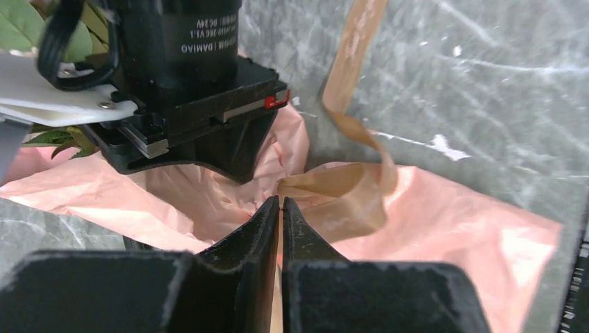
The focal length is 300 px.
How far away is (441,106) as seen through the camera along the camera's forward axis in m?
0.251

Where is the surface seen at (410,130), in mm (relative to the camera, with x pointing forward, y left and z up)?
(252, -98, 32)

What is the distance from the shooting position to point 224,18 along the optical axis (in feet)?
0.431

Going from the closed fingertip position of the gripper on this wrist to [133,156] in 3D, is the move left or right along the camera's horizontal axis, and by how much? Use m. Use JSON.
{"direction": "left", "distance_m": 0.066}

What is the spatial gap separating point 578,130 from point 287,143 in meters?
0.241

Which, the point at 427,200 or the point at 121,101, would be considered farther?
the point at 427,200

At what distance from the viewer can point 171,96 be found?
0.426 ft

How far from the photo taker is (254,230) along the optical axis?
9.8 cm

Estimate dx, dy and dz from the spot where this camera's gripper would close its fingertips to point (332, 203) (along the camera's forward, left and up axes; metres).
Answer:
(0.009, -0.026, -0.001)

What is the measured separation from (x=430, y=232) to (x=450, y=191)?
3.1cm

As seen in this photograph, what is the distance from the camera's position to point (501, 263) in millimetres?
178

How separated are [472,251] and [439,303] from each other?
186 millimetres

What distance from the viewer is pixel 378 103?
0.831 feet

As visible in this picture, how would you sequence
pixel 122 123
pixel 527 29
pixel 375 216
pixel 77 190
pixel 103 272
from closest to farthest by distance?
pixel 103 272
pixel 122 123
pixel 375 216
pixel 77 190
pixel 527 29

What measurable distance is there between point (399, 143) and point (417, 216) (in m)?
0.073

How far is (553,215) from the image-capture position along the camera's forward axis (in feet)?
0.804

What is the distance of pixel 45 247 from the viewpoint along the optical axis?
0.859 feet

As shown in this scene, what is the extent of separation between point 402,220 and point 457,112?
0.369ft

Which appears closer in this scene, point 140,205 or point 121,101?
point 121,101

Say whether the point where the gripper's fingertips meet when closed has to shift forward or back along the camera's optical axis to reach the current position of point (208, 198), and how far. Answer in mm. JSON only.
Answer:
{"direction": "forward", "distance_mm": 77}

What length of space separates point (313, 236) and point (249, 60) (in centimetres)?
12.2

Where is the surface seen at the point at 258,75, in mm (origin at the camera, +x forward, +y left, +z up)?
(161, 19, 50)

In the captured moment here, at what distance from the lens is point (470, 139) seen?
0.818 feet

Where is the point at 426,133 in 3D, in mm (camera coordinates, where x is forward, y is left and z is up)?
(251, -112, 29)

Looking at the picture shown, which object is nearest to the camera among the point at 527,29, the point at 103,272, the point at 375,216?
the point at 103,272

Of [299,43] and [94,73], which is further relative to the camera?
[299,43]

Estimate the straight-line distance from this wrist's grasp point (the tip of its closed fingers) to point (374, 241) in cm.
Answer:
9.4
